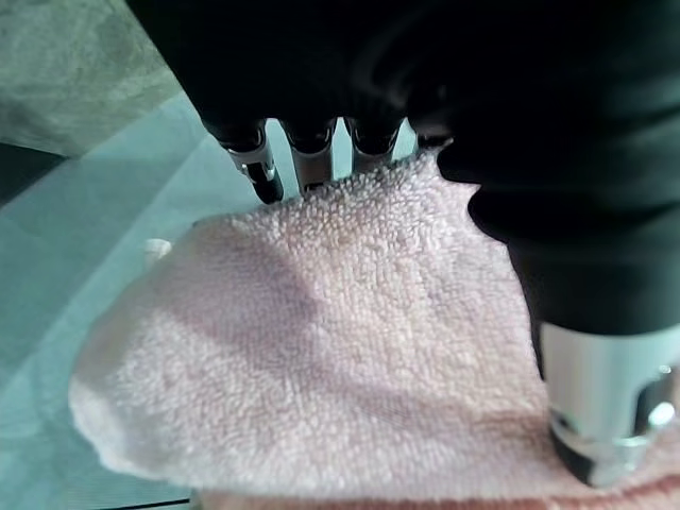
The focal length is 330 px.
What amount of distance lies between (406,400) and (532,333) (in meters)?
0.06

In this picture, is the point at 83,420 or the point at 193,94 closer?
the point at 193,94

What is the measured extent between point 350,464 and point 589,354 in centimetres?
8.5

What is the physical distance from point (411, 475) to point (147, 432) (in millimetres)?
96

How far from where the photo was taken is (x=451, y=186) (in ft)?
0.40

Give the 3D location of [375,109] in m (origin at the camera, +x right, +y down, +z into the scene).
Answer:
(0.007, -0.039, 0.080)

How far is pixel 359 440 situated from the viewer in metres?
0.12

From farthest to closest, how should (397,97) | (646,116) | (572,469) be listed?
(572,469) → (397,97) → (646,116)

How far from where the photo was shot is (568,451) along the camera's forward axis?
0.08 m

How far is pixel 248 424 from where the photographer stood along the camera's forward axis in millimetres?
121

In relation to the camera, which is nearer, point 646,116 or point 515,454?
point 646,116

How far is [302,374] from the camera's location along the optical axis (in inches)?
5.00

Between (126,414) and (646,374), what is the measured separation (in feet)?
0.51

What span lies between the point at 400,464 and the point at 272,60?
12.1 cm

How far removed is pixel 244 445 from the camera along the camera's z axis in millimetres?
119

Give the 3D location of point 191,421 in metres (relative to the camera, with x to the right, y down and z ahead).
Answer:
(-0.057, 0.054, 0.122)

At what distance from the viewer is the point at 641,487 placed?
0.10 meters

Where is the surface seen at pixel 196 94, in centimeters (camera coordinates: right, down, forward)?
(-3.7, -4.4, 8.3)

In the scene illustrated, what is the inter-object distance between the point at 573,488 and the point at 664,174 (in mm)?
99

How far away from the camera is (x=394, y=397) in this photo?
0.12m

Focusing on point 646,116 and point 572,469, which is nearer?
point 646,116

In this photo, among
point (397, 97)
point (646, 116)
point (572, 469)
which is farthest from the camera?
point (572, 469)

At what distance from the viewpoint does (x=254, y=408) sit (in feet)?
0.41
